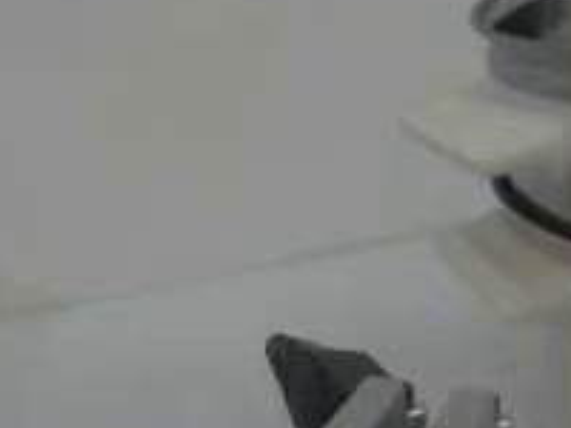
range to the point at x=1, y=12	67.6 cm
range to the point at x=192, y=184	73.8 cm
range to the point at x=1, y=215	72.7 cm
